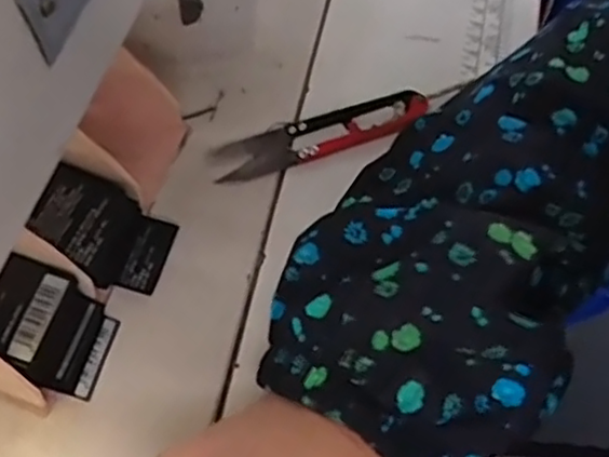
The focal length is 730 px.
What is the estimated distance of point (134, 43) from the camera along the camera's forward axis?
350 millimetres

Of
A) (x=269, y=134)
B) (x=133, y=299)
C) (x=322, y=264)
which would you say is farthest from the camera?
(x=269, y=134)

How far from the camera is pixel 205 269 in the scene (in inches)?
12.63

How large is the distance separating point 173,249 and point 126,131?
5.8cm

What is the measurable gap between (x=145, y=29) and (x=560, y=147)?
0.19m

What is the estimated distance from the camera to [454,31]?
1.275ft

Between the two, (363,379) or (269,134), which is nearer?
(363,379)

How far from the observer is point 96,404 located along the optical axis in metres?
0.29

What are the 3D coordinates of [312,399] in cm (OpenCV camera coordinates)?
(0.3, 5.8, 24.9)

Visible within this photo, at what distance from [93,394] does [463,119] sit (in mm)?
184

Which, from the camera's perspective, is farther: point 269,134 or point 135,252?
point 269,134

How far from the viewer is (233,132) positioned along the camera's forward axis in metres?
0.35

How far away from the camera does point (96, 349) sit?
0.30m

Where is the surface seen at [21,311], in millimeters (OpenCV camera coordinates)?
(-106, 31, 268)

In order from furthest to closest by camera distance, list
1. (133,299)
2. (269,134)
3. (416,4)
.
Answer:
(416,4) → (269,134) → (133,299)

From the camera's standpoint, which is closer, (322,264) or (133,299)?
(322,264)

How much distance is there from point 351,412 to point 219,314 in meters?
0.09

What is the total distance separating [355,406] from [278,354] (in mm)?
37

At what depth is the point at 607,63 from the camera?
28.3cm

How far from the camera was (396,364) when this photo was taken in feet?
0.81

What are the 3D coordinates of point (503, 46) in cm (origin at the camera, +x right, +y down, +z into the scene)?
(10.4, -9.5, 39.3)

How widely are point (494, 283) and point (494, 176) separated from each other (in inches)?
1.82

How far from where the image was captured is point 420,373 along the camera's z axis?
24.6 cm
